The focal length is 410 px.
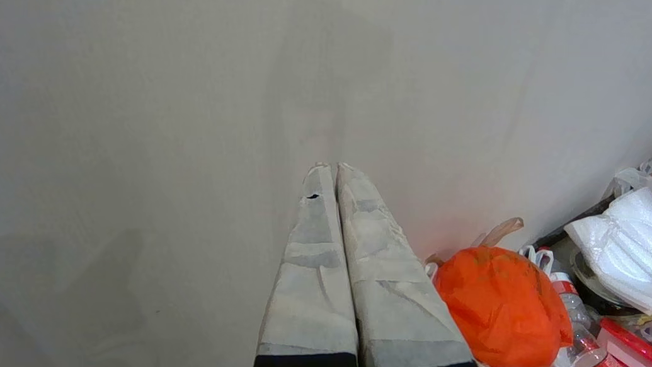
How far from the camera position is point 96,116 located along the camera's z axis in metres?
0.282

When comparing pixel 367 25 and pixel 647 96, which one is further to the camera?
pixel 647 96

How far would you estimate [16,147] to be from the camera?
0.867 ft

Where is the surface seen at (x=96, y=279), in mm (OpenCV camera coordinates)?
(-208, 87, 356)

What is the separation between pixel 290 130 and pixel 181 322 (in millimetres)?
252

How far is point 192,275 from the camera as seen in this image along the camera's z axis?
0.420 meters

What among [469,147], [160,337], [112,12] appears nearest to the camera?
[112,12]

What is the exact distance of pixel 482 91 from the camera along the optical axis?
0.530m

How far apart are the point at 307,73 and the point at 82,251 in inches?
9.68

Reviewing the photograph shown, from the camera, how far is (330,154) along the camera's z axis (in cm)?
43.6

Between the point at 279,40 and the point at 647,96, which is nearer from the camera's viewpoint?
the point at 279,40

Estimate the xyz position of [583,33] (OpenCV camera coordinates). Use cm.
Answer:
(34.9, -20.4, 59.3)

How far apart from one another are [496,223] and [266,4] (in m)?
0.650

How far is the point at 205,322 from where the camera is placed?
47.3 centimetres

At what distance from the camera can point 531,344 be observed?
57.0 centimetres

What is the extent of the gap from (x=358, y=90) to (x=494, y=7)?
182 millimetres

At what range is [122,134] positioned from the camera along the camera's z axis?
0.981ft

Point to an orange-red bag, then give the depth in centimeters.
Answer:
[503, 305], 58.1 centimeters
